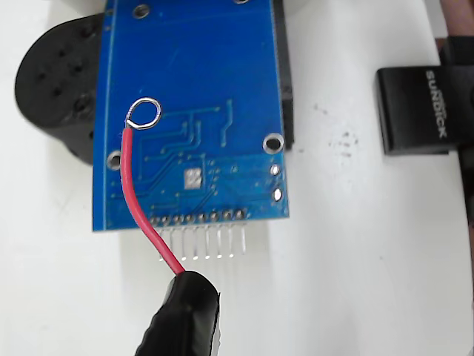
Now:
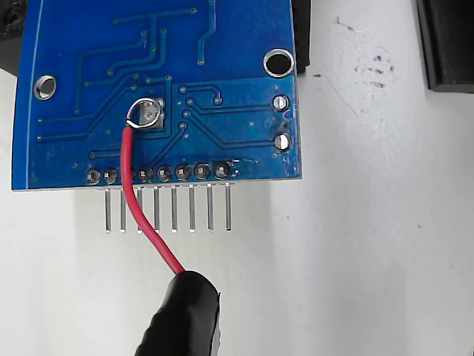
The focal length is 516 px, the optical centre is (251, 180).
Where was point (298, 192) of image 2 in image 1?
[289, 236]
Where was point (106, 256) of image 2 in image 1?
[146, 288]
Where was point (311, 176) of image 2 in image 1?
[297, 222]
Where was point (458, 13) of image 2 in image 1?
[406, 94]
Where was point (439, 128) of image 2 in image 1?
[393, 184]
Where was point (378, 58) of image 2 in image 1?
[346, 134]
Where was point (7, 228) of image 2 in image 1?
[64, 270]
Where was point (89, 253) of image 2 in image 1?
[133, 287]
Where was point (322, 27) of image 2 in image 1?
[304, 113]
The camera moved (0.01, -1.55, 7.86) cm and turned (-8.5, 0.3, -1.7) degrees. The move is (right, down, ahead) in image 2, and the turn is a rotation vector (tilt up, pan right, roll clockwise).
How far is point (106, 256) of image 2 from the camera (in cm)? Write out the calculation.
Match in image 1: (146, 288)
Lens distortion: too large to triangulate
Depth by eye ≈ 22.1 cm
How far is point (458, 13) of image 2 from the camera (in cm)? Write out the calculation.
Match in image 1: (406, 94)
Lens distortion: too large to triangulate
Depth by eye ≈ 20.0 cm
